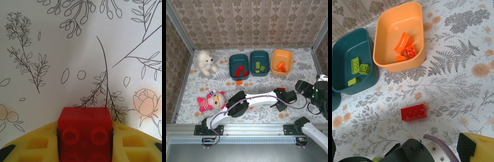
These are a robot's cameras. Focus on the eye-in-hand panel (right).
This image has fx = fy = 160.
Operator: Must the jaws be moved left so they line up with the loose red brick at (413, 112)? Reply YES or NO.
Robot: NO
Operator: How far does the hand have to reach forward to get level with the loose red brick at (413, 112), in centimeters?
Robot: 27.1 cm
